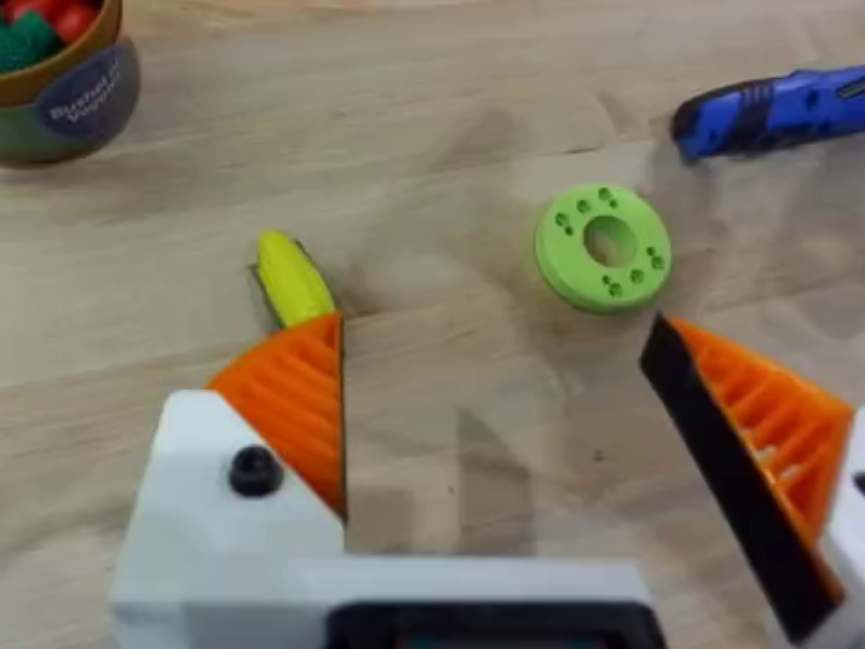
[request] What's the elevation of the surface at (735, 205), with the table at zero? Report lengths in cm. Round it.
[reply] 0 cm
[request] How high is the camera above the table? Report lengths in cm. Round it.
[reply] 39 cm
